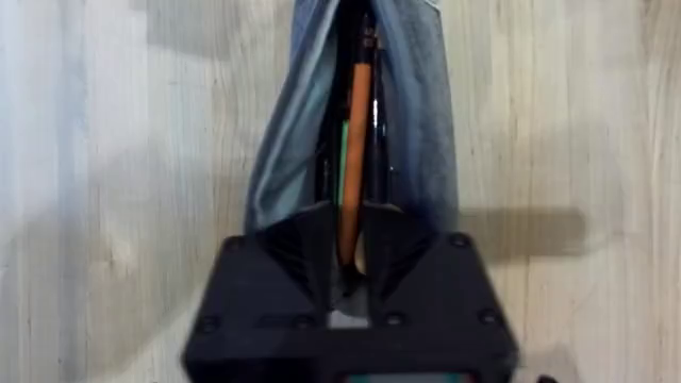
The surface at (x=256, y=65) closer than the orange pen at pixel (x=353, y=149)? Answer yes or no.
no
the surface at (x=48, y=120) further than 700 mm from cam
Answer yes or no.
no
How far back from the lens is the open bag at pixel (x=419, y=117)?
186 mm
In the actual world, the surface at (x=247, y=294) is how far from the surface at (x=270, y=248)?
29 mm
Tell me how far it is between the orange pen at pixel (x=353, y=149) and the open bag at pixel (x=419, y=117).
40 mm
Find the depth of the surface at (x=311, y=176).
202 mm
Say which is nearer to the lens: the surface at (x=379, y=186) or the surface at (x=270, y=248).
the surface at (x=270, y=248)
